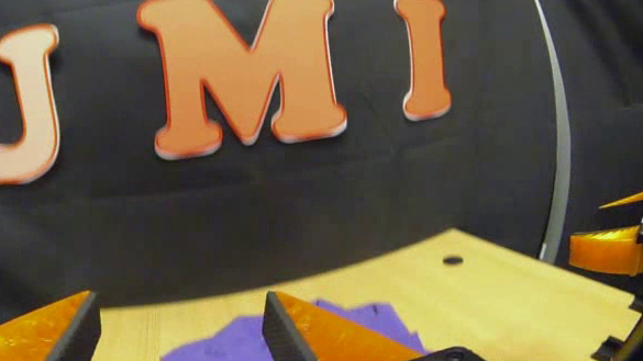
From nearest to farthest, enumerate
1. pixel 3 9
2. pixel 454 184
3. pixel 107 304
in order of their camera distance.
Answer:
pixel 3 9 < pixel 107 304 < pixel 454 184

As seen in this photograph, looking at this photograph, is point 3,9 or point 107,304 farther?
point 107,304

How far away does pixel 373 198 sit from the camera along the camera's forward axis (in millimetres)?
847

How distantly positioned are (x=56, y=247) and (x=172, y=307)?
31.3 cm

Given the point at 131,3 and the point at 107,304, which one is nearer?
the point at 131,3

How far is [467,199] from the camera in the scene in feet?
3.352

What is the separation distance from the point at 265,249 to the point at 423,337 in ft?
1.359

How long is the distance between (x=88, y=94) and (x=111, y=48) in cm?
10.7

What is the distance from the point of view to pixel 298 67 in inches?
25.25

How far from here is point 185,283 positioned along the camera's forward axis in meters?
0.717

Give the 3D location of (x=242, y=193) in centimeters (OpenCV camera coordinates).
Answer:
(-15.8, 3.0, 69.3)

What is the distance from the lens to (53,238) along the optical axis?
551 millimetres

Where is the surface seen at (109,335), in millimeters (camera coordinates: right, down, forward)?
(-408, 400, 589)

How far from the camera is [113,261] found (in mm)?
626

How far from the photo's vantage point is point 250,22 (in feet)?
1.919

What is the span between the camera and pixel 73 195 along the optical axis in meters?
0.545

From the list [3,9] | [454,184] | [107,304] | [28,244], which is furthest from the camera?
[454,184]

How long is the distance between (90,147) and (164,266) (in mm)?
330

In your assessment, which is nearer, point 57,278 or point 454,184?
point 57,278

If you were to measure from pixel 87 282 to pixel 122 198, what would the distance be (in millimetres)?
256

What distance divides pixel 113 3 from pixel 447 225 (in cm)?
106.1

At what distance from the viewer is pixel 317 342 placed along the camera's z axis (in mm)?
126

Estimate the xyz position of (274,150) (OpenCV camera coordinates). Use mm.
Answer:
(-93, -67, 692)
